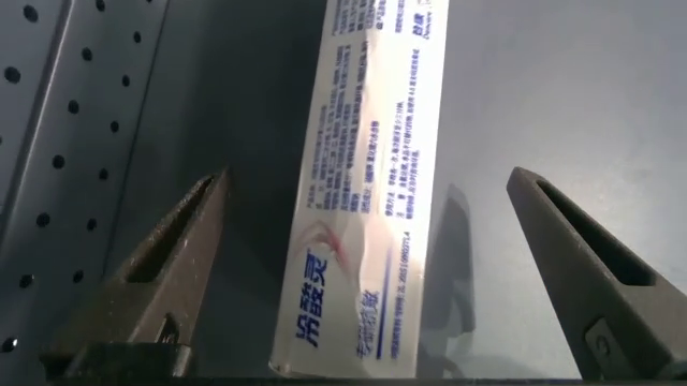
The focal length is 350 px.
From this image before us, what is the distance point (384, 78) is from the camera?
10.3 centimetres

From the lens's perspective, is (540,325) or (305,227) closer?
(305,227)

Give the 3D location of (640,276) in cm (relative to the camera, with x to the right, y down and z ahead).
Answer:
(6.8, 1.8, 8.0)

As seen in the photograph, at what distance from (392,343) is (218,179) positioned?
7.2cm

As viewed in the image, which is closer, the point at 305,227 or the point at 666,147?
the point at 305,227

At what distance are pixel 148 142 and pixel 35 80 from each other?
0.053 m

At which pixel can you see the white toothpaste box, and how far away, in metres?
(365, 193), 0.098 metres

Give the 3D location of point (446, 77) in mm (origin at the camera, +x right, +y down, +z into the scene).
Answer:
(48, -56, 165)

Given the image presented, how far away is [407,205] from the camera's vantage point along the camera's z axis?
9.9 centimetres

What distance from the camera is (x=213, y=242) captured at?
108mm

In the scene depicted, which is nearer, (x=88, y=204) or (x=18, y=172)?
(x=18, y=172)

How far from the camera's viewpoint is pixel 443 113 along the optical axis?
0.162 m

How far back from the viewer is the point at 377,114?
0.332ft

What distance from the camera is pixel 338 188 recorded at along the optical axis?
101mm

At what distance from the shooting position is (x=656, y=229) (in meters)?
0.140

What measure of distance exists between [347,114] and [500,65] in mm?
101

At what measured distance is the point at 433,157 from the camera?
0.104 m

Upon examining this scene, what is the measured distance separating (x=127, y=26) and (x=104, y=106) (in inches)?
1.65
